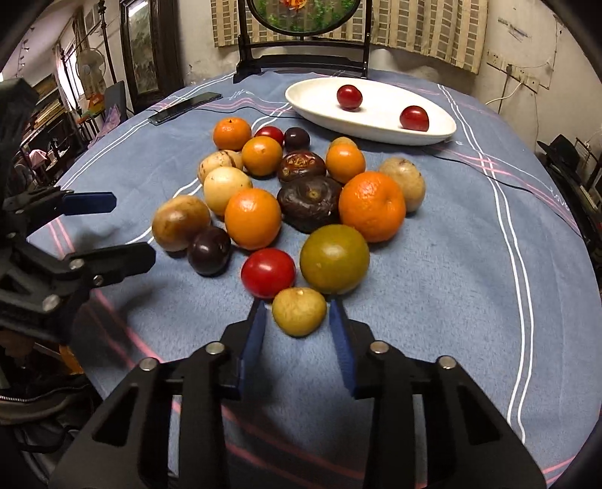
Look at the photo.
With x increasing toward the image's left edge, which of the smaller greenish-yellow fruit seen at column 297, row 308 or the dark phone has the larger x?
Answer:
the dark phone
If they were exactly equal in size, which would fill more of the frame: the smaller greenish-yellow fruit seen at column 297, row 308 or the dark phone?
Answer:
the smaller greenish-yellow fruit
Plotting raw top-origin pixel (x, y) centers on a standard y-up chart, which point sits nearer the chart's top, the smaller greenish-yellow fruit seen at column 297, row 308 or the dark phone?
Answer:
the smaller greenish-yellow fruit
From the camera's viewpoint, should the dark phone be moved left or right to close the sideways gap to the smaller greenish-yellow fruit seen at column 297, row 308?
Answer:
right
